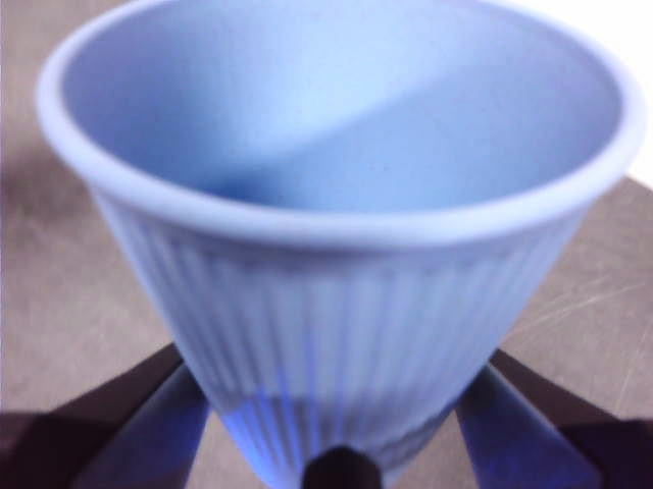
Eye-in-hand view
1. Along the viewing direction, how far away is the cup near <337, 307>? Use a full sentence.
The distance between the lens and the cup near <337, 307> is 5.1 centimetres.
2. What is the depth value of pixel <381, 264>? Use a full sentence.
Along the camera's viewing axis, pixel <381, 264> is 4.6 centimetres out.
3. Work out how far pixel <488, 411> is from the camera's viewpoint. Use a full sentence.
The distance between the lens and pixel <488, 411> is 9.3 centimetres.
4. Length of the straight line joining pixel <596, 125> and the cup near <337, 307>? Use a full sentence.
Taking depth into account, pixel <596, 125> and the cup near <337, 307> are 4.7 centimetres apart.
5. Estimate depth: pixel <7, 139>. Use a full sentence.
Pixel <7, 139> appears at a camera distance of 48.2 centimetres.
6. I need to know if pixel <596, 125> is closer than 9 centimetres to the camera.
yes
